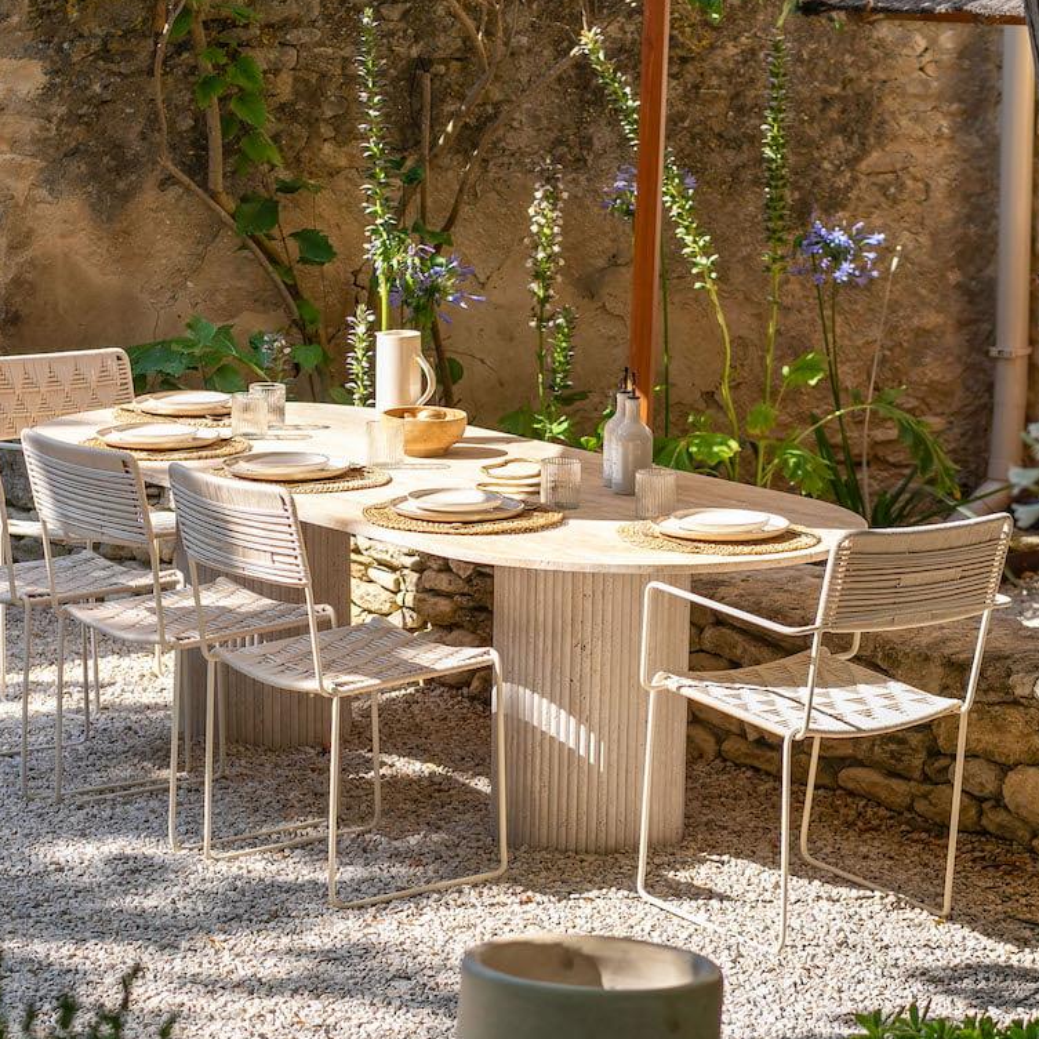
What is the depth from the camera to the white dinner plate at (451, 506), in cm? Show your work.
Edges: (395, 504), (524, 504)
Actual size across the line of sight ≈ 28.5 cm
Apparent size = 524 - 395 = 129 px
Focal length ≈ 2580 px
Depth = focal length · actual size / apparent size = 2580 · 28.5 / 129 = 570.0 cm
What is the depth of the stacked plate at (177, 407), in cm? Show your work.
Edges: (134, 403), (231, 407)
Actual size across the line of sight ≈ 26.5 cm
Apparent size = √((231 - 134)² + (407 - 403)²) = 97 px
Depth = focal length · actual size / apparent size = 2580 · 26.5 / 97 = 704.8 cm
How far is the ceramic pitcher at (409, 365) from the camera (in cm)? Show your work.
Edges: (404, 328), (404, 410)
Actual size across the line of sight ≈ 21.0 cm
Apparent size = 410 - 328 = 82 px
Depth = focal length · actual size / apparent size = 2580 · 21.0 / 82 = 660.7 cm
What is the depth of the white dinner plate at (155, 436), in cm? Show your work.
Edges: (96, 437), (233, 437)
Actual size across the line of sight ≈ 34.9 cm
Apparent size = 233 - 96 = 137 px
Depth = focal length · actual size / apparent size = 2580 · 34.9 / 137 = 657.2 cm
